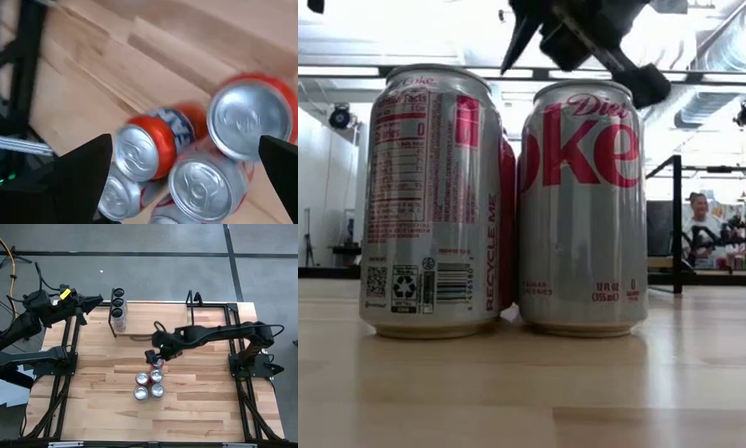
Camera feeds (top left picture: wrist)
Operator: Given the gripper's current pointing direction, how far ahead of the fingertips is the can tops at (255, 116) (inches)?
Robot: around 1 in
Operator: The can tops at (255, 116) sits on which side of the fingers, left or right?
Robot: right
